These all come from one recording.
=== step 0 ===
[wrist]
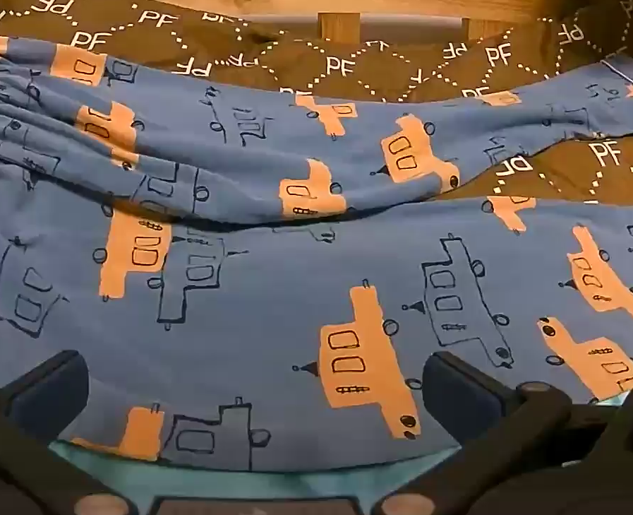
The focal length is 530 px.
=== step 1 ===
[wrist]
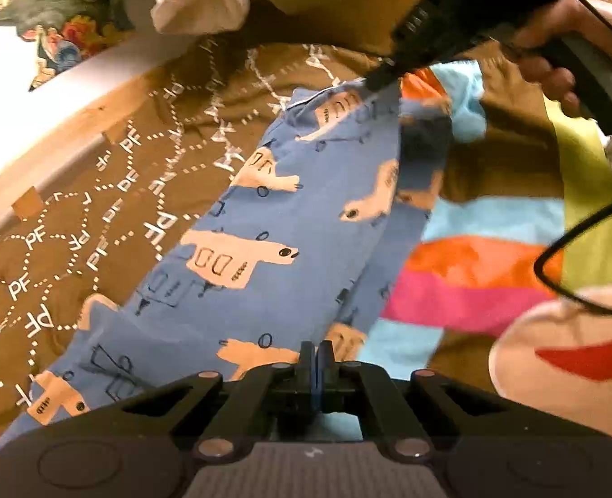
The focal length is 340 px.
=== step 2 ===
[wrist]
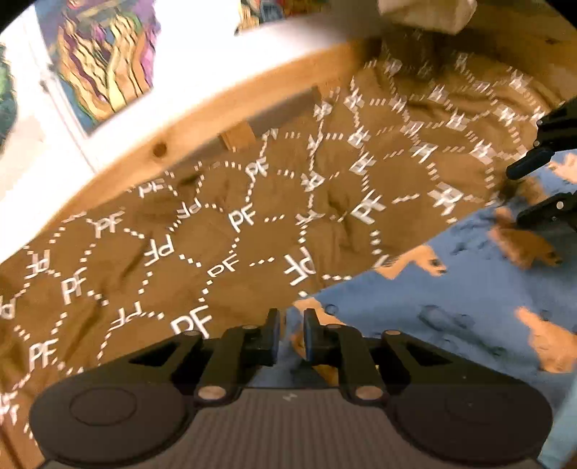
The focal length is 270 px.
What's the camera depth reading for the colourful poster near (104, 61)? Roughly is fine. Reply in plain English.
The depth of the colourful poster near (104, 61) is 25 centimetres.

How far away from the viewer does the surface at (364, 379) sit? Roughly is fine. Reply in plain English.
The surface at (364, 379) appears at a camera distance of 6 centimetres.

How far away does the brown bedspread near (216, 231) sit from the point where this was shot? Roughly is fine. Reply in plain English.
From the viewpoint of this photo, the brown bedspread near (216, 231) is 27 centimetres away.

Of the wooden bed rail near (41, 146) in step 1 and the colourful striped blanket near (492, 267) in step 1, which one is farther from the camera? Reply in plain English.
Between the colourful striped blanket near (492, 267) in step 1 and the wooden bed rail near (41, 146) in step 1, the one lying at greater depth is the wooden bed rail.

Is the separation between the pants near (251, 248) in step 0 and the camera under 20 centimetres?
no

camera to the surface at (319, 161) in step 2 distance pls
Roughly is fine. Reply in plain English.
The surface at (319, 161) in step 2 has a depth from the camera of 34 centimetres.

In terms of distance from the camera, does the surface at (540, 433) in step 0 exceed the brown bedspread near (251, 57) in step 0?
no

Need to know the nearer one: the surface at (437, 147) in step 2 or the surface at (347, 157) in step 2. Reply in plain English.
Between the surface at (347, 157) in step 2 and the surface at (437, 147) in step 2, the nearer to the camera turns out to be the surface at (437, 147) in step 2.

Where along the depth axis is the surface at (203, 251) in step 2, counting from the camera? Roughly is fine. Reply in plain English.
Seen from the camera, the surface at (203, 251) in step 2 lies at a depth of 25 centimetres.

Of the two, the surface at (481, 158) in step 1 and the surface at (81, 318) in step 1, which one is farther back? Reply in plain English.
Measured from the camera, the farther of the surface at (481, 158) in step 1 and the surface at (81, 318) in step 1 is the surface at (481, 158) in step 1.

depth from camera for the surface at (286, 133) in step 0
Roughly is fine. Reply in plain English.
Relative to the camera, the surface at (286, 133) in step 0 sits at a depth of 38 centimetres.

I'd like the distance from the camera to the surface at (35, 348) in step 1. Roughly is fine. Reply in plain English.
The surface at (35, 348) in step 1 lies at roughly 21 centimetres from the camera.

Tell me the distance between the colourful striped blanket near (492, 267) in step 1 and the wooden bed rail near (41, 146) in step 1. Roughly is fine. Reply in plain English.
The Euclidean distance from the colourful striped blanket near (492, 267) in step 1 to the wooden bed rail near (41, 146) in step 1 measures 55 centimetres.

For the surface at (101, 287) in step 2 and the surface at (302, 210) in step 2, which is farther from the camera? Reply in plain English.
Comparing the surface at (302, 210) in step 2 and the surface at (101, 287) in step 2, the more distant object is the surface at (302, 210) in step 2.

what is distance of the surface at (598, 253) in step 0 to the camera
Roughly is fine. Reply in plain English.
The distance between the lens and the surface at (598, 253) in step 0 is 33 centimetres.

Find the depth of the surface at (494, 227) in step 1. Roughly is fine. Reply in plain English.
The camera's distance to the surface at (494, 227) in step 1 comes out to 20 centimetres.

